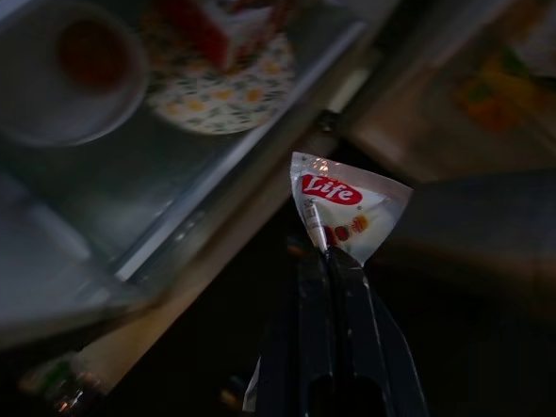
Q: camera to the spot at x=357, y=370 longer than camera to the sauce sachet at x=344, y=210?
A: No
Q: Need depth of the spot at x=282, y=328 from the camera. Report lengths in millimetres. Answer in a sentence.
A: From where the picture was taken, the spot at x=282, y=328 is about 78 millimetres away.
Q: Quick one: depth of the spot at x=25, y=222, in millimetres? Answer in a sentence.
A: The distance between the lens and the spot at x=25, y=222 is 300 millimetres.
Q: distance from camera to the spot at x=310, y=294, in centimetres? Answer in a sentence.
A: The spot at x=310, y=294 has a depth from the camera of 8.4 centimetres.
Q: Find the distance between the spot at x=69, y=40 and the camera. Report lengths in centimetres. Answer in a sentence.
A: From the viewpoint of this photo, the spot at x=69, y=40 is 31.2 centimetres away.
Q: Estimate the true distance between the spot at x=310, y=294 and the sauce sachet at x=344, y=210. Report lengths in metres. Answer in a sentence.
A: Between the spot at x=310, y=294 and the sauce sachet at x=344, y=210, the distance is 0.045 metres.
